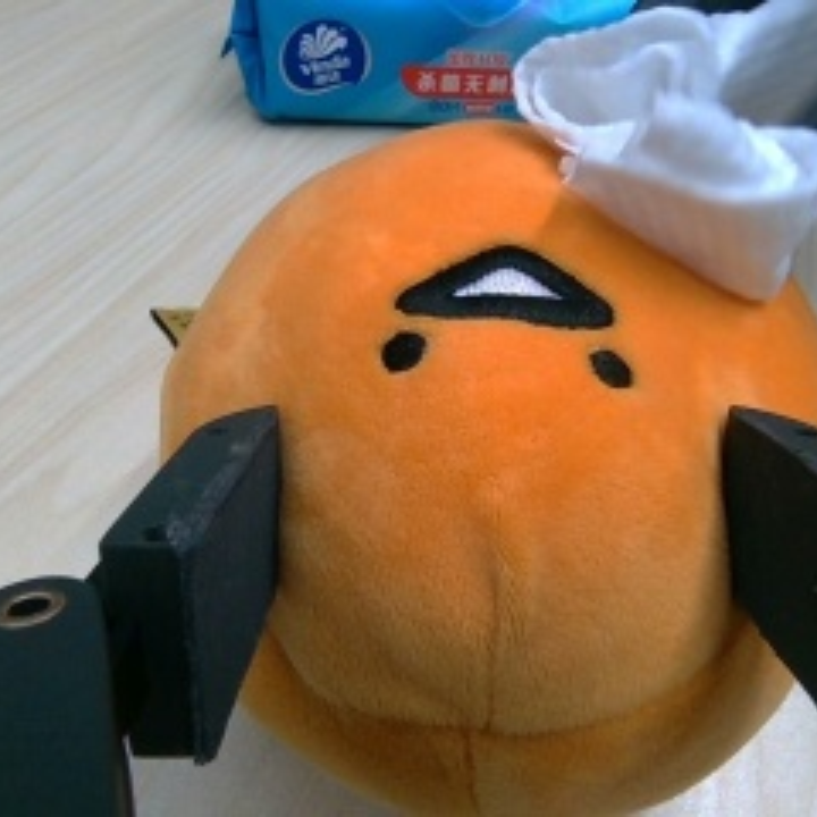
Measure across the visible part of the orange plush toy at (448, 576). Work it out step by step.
Real size: about 7.9 cm
Endpoints: (334, 769), (646, 242)
Apparent size = sqrt((646 - 334)^2 + (769 - 242)^2) = 612 px
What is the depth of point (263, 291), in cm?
10.4
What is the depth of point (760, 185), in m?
0.092
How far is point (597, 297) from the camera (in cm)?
9.4
